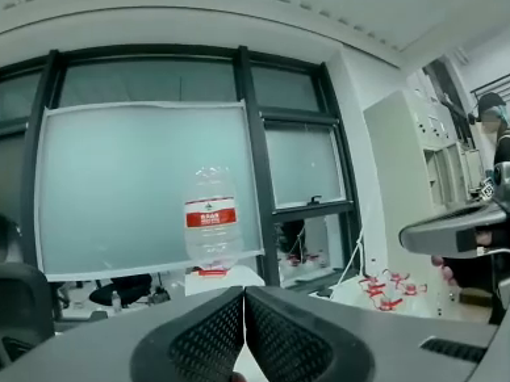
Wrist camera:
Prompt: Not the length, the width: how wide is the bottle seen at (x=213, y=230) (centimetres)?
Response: 20.0 centimetres

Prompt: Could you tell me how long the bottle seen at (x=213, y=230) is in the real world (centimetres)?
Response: 39.9 centimetres

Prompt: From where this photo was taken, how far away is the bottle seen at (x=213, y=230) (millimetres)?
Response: 714 millimetres

